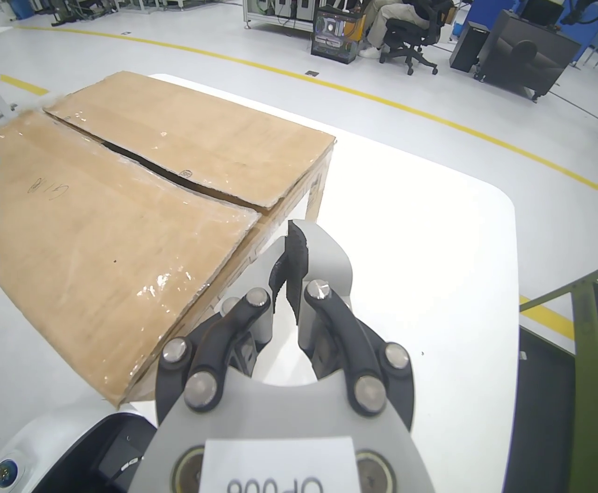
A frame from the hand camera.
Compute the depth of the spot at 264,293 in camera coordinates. Its depth is about 0.086 metres.
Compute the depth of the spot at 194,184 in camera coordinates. Its depth is about 0.156 metres.
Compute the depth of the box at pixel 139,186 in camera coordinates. Its depth is about 0.156 metres.
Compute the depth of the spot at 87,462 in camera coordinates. Its depth is about 0.406 metres.
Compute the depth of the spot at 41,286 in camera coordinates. Its depth is about 0.119 metres.
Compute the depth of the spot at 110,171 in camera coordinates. Its depth is about 0.164 metres.
